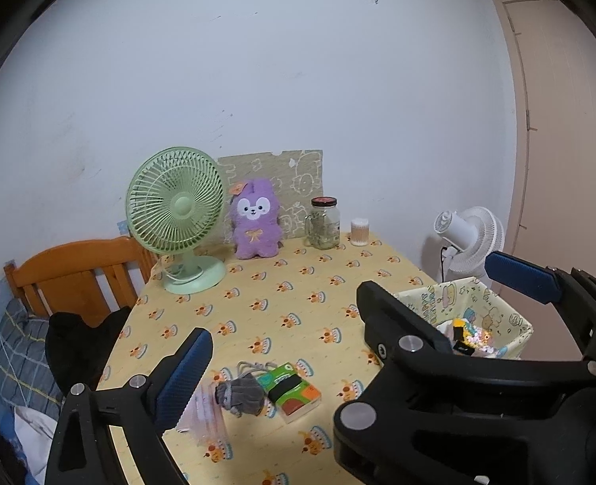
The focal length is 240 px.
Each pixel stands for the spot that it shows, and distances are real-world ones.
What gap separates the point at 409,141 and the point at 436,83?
293mm

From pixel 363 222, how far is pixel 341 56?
0.542 m

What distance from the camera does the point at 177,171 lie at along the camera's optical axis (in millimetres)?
404

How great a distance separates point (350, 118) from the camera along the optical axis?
685 millimetres

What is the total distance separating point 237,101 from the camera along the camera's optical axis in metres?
0.605

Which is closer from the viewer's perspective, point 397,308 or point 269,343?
point 397,308

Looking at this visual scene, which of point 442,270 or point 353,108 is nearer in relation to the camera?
point 353,108

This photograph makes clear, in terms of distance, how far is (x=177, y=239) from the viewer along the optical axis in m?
0.442

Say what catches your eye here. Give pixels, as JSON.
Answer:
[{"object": "pink clear packet", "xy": [209, 416]}]

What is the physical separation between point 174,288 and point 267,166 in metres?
0.427

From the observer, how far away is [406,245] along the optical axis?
89.9cm

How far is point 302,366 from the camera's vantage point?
323 mm

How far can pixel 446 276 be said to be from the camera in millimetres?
800

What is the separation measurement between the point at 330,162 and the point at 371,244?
28.1cm

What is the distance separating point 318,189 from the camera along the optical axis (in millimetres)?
756

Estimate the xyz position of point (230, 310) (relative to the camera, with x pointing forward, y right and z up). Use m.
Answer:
(0.460, -0.134, -0.133)

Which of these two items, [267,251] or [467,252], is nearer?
[267,251]

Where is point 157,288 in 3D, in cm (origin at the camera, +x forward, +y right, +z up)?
(54.0, -35.8, -10.9)
